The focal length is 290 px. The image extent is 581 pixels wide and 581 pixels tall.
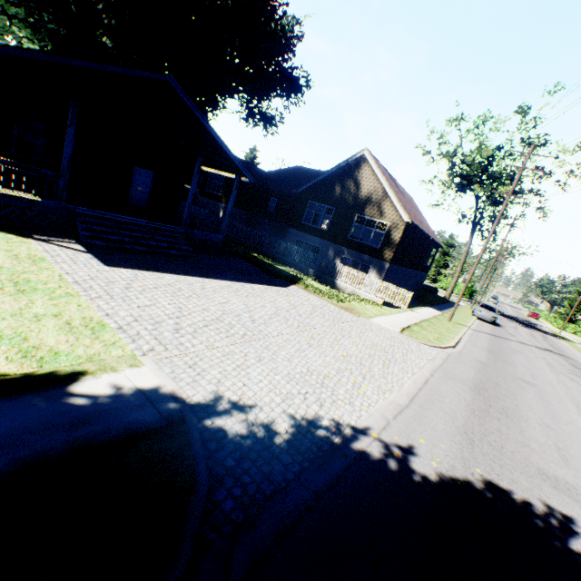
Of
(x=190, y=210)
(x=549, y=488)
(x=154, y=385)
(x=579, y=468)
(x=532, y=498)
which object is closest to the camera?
(x=154, y=385)

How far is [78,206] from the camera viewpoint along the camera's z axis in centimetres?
1139

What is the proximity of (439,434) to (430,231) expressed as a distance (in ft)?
98.6

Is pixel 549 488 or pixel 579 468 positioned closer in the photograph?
pixel 549 488

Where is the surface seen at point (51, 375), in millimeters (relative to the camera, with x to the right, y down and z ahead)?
(-3263, 1158, 3963)

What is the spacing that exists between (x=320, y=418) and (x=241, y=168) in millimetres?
13366

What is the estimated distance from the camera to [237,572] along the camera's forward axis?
2.59 meters

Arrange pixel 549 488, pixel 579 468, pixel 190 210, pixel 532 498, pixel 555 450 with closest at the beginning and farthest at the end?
pixel 532 498
pixel 549 488
pixel 579 468
pixel 555 450
pixel 190 210

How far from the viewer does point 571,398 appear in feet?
38.8

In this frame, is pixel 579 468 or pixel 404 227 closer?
pixel 579 468

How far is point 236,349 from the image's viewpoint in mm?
6586

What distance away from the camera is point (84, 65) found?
9.05m

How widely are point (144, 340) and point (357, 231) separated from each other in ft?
122

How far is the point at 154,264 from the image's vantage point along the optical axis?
1079cm

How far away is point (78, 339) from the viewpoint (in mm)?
5086

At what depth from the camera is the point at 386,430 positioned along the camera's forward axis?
17.8 feet

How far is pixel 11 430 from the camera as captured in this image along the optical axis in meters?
3.06

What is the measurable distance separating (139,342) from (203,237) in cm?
1087

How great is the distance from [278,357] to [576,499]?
243 inches

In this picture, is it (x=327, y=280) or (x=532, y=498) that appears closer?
(x=532, y=498)

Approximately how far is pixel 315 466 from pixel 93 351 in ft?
13.2

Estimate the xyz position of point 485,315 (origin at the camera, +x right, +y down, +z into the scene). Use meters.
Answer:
(18.64, 2.39, 27.81)

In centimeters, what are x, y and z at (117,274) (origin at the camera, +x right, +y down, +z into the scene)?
(-512, -47, 860)
